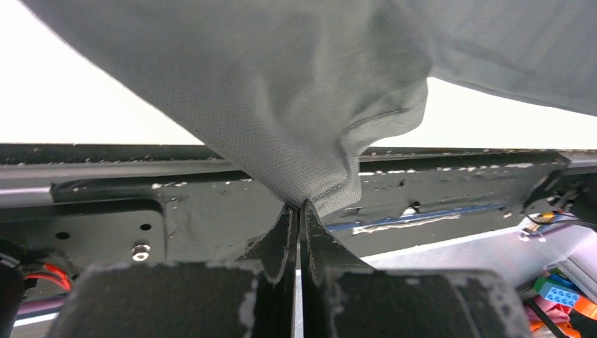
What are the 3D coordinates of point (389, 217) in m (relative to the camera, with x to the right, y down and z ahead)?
(0.081, 0.045, 0.287)

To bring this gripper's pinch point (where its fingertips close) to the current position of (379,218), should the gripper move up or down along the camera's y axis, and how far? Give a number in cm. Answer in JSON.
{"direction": "down", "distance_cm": 2.6}

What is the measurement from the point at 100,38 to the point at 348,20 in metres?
0.110

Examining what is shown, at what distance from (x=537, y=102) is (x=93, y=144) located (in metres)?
0.321

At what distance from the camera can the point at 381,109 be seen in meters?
0.188

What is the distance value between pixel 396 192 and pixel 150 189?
0.193m

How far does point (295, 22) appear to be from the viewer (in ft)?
0.469

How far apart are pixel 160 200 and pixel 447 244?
340 mm

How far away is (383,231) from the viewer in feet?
0.977

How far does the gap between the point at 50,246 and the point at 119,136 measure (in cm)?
7.8

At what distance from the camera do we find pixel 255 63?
0.145 metres

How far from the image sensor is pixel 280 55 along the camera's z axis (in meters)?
0.148

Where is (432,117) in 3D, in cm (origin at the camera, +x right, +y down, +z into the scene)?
(9.4, -3.9, 22.2)

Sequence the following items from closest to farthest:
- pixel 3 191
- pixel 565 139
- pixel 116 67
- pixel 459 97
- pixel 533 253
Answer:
pixel 116 67 < pixel 3 191 < pixel 459 97 < pixel 565 139 < pixel 533 253

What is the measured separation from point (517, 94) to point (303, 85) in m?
0.188

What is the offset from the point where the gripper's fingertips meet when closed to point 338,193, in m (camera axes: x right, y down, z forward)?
(0.023, -0.005, 0.030)

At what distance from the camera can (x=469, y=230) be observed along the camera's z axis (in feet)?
1.220

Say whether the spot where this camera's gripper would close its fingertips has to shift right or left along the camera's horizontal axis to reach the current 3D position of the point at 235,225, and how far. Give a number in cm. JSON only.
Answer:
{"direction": "left", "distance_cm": 4.7}

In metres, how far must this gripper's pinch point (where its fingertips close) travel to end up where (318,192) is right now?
0.021

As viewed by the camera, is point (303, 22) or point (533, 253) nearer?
point (303, 22)

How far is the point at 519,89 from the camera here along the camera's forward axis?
0.767 feet

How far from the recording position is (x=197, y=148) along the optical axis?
174 millimetres

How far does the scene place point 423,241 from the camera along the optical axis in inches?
13.57

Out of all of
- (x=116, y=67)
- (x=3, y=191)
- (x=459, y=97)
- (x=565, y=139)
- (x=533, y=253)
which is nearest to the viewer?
(x=116, y=67)

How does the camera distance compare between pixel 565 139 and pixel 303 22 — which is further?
pixel 565 139

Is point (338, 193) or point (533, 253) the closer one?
point (338, 193)

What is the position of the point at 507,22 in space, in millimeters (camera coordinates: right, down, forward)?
(126, -92, 187)
